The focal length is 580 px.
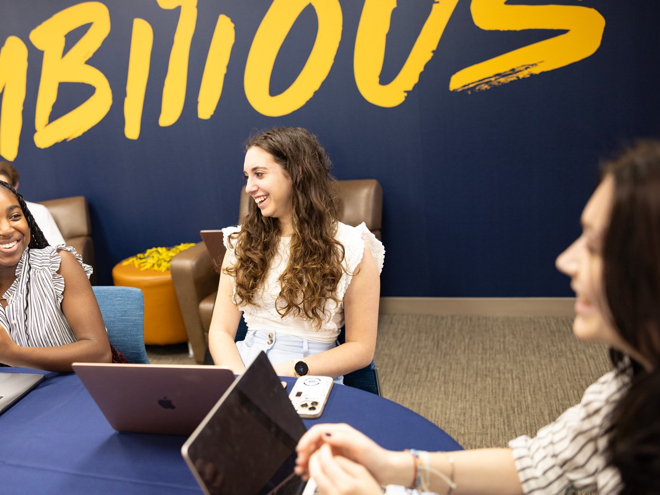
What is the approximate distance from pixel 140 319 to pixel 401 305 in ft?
7.38

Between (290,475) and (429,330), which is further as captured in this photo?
(429,330)

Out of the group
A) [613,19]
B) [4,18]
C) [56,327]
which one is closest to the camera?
[56,327]

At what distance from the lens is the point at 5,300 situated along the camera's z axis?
1912mm

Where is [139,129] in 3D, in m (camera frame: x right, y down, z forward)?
(-1.34, -0.83, 4.09)

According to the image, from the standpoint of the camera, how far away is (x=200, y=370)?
110 cm

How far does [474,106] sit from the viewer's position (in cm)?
346

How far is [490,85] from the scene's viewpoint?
3400 millimetres

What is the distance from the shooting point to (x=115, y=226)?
437 centimetres

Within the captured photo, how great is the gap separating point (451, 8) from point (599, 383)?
9.30 feet

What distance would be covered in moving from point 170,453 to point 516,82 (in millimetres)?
2903

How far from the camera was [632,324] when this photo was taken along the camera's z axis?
0.72 m

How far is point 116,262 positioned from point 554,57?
337 centimetres

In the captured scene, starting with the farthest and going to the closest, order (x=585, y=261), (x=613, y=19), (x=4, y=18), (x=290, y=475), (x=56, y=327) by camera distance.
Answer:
(x=4, y=18) → (x=613, y=19) → (x=56, y=327) → (x=290, y=475) → (x=585, y=261)

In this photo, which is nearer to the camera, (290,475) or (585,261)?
(585,261)

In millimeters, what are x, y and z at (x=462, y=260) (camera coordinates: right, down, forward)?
(852, 84, 3751)

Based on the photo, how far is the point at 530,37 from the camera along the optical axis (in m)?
3.27

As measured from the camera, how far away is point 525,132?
3423 millimetres

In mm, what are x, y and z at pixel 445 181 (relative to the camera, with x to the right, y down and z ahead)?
(722, -412, 3645)

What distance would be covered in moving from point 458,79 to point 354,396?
8.31 ft

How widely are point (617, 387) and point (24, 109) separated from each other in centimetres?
447

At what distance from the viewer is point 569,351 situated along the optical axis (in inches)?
125

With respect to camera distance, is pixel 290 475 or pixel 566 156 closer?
pixel 290 475
